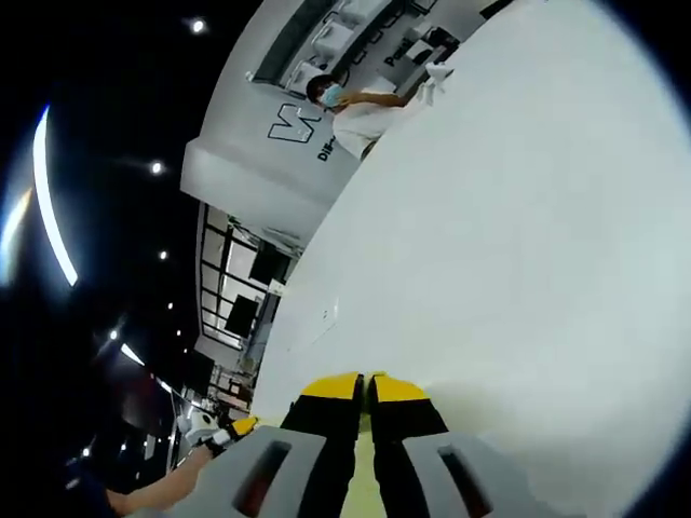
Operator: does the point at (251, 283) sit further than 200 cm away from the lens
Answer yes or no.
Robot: yes
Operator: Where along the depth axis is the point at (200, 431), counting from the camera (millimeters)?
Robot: 263 mm
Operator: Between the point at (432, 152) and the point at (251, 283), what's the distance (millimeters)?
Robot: 4519 mm
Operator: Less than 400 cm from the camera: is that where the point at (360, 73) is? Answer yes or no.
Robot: yes
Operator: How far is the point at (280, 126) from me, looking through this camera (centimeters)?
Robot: 205 cm
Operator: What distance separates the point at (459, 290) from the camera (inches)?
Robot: 6 in
